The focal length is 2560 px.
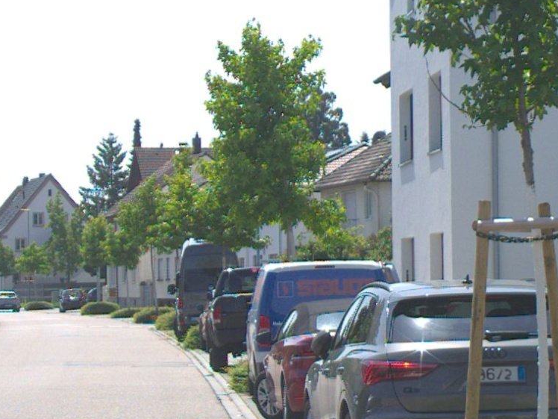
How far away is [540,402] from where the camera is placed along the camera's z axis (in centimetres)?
1695

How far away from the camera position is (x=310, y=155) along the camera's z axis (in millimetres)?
38226

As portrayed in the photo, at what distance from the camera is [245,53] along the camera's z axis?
39.2 meters

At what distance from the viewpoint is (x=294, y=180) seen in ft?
128

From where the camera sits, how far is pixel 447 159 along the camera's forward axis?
1883 inches

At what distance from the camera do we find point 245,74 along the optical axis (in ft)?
128

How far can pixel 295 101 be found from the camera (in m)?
38.8

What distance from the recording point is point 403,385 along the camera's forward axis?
17.0m
